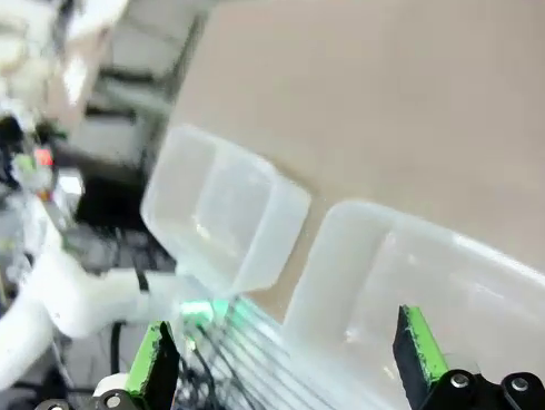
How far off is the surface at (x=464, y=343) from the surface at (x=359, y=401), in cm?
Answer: approx. 17.7 centimetres
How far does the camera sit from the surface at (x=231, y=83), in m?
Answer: approx. 0.885 metres
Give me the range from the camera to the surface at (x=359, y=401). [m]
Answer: approx. 0.503 metres
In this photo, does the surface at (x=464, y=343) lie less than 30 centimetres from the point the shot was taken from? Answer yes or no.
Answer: no
